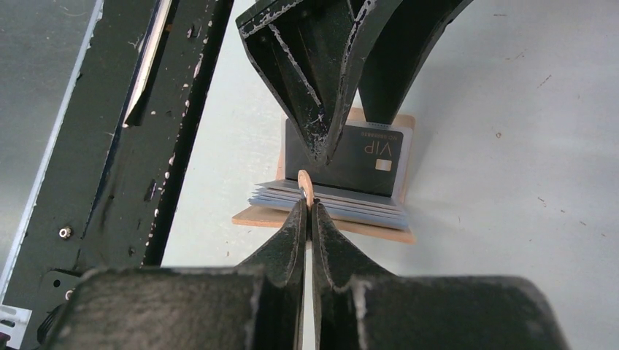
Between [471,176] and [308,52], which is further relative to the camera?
[471,176]

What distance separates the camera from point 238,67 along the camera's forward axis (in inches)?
11.21

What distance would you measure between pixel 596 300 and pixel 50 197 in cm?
44.5

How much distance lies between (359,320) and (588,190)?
282 millimetres

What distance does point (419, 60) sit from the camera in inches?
7.45

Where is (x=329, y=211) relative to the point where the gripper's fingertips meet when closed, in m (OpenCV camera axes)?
(0.011, 0.003, 0.024)

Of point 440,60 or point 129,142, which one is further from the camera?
point 129,142

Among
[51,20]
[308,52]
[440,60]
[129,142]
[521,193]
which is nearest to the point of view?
[308,52]

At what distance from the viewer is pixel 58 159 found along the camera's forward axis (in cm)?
28.6

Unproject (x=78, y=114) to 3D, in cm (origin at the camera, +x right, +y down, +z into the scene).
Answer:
(-21.9, -5.7, 29.2)

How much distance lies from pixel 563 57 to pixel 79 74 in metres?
0.429

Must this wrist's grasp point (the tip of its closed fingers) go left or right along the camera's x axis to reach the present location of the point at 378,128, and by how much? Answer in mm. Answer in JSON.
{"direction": "right", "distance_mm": 49}

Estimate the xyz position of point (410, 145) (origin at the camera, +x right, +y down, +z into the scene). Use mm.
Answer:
(72, -22, 231)

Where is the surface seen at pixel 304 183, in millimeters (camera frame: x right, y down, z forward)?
(-3, 4, 143)

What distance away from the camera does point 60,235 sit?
0.887 ft

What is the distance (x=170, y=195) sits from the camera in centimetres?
27.2

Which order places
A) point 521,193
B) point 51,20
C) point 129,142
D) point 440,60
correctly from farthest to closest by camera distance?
point 51,20 > point 129,142 > point 440,60 > point 521,193

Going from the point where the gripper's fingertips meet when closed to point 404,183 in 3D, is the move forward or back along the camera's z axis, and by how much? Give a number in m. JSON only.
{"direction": "forward", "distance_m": 0.091}

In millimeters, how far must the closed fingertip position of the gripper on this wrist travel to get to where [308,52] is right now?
76

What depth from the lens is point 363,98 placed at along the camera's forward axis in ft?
0.724

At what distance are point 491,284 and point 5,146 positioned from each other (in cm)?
40.9

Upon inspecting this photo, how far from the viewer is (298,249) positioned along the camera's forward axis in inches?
3.61

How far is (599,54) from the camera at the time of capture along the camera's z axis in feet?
0.809

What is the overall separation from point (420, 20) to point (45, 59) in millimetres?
352

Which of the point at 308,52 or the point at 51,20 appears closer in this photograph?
the point at 308,52

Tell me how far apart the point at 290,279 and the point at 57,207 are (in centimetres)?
30.9

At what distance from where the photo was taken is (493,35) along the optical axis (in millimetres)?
260
